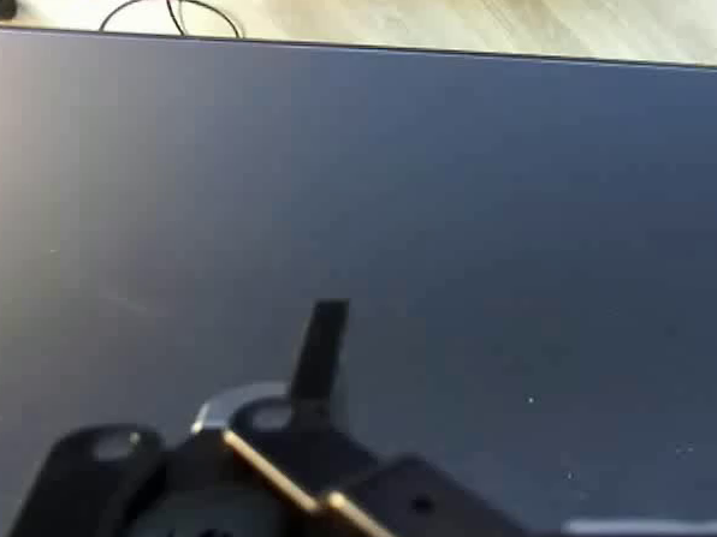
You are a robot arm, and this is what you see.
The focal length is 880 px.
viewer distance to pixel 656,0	127.0 centimetres
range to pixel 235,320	40.1 centimetres
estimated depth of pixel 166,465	11.2 centimetres
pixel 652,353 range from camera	38.6 centimetres
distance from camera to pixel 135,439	11.3 centimetres
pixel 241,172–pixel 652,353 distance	19.9 centimetres
